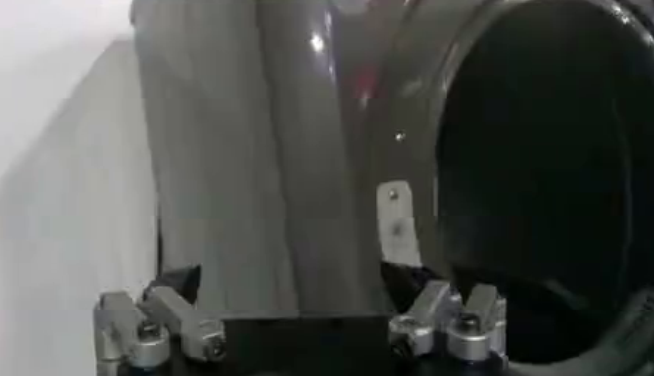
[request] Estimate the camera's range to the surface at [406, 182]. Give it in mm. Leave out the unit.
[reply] 418
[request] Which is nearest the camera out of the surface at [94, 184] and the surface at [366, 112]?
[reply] surface at [366, 112]
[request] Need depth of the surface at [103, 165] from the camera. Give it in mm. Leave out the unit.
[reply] 1044
